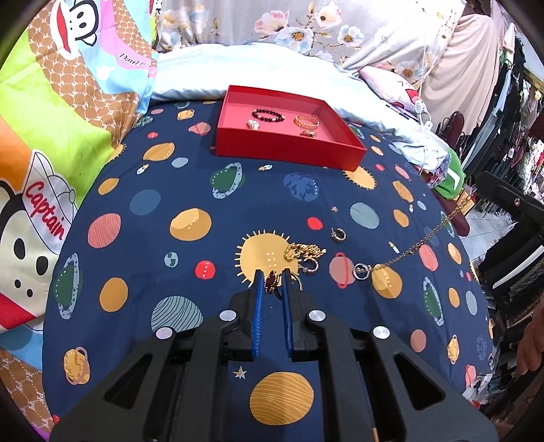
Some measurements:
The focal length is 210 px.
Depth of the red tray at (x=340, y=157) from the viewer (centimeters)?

31.9cm

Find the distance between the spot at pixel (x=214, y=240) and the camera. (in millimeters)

208mm

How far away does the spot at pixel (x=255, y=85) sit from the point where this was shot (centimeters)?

46.5cm

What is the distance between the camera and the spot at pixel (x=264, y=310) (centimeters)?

17.4cm

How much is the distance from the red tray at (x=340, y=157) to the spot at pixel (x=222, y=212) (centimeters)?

21.1cm

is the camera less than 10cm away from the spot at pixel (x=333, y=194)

Nope

